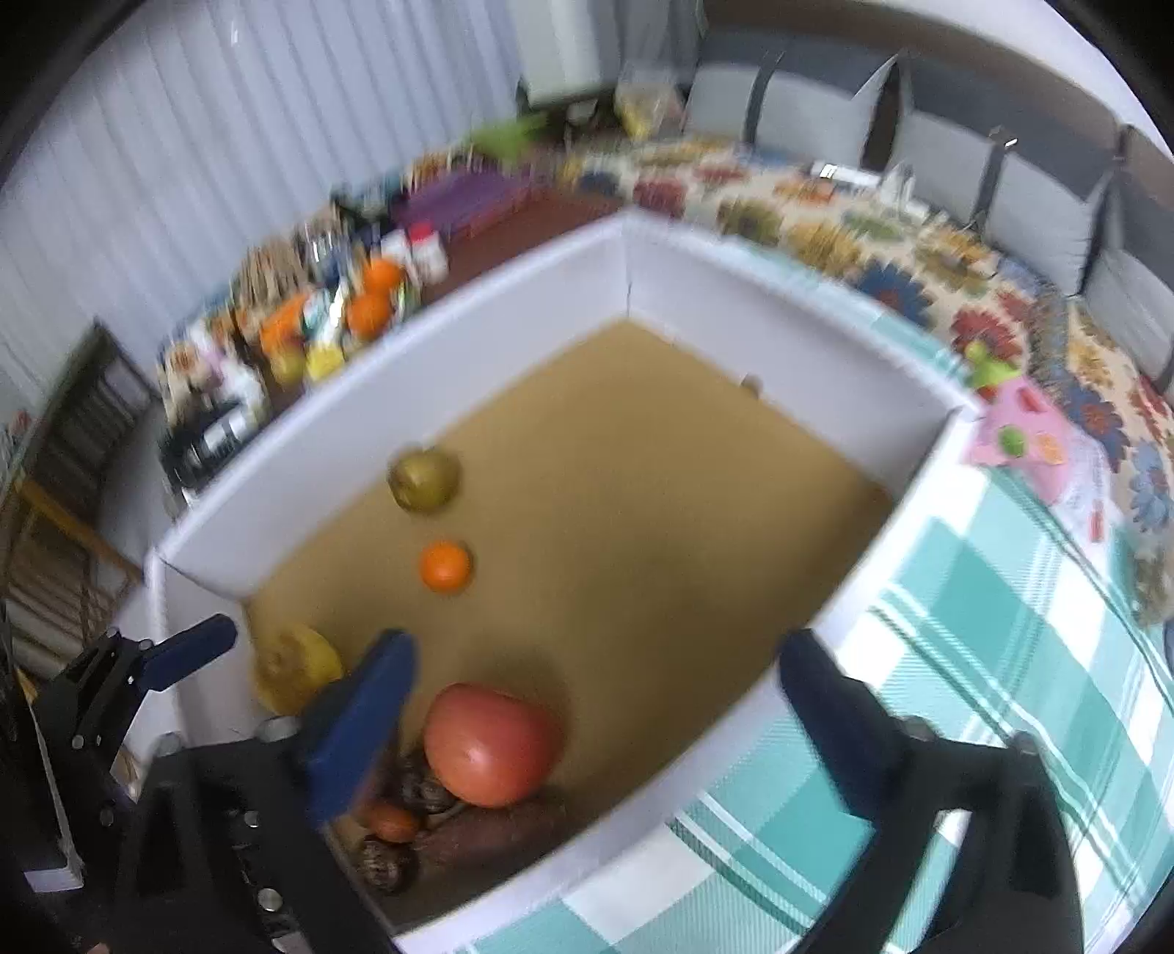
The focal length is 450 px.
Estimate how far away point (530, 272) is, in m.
0.306
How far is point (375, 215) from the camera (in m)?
0.821
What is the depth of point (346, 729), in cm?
6.7
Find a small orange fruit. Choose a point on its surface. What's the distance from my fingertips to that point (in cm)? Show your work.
Where the fingertips would meet: pixel (597, 628), depth ≈ 12.9 cm
Small orange fruit: pixel (446, 564), depth ≈ 26.8 cm
Ahead = object depth − fingertip depth = 26.8 − 12.9 = 13.9 cm
Right of the fingertips ≈ -9.2 cm
Down from the fingertips ≈ 0.1 cm
Total distance = √(ahead² + right² + down²) = √(13.9² + (-9.2)² + 0.1²) = 16.7 cm
